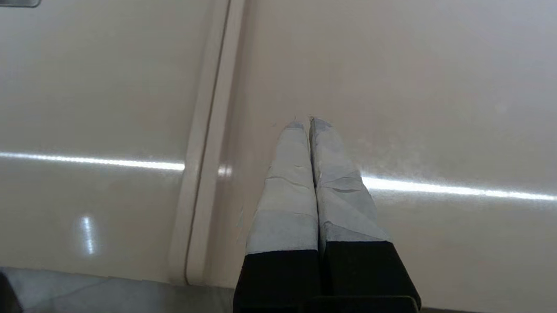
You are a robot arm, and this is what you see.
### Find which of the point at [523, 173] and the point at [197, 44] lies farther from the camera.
The point at [197, 44]

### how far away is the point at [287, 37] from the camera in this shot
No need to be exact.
374 mm

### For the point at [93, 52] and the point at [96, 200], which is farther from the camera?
The point at [93, 52]

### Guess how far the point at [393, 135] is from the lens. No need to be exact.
333 mm

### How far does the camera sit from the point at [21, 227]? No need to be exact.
324 mm

